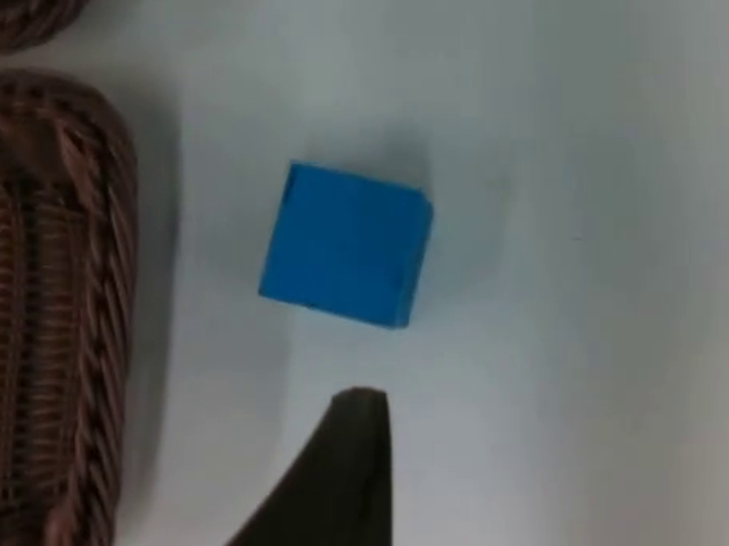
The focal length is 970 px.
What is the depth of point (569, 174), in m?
0.392
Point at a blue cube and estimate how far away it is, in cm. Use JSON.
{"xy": [350, 231], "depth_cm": 34.5}
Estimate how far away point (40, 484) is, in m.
0.376
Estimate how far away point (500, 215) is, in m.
0.392
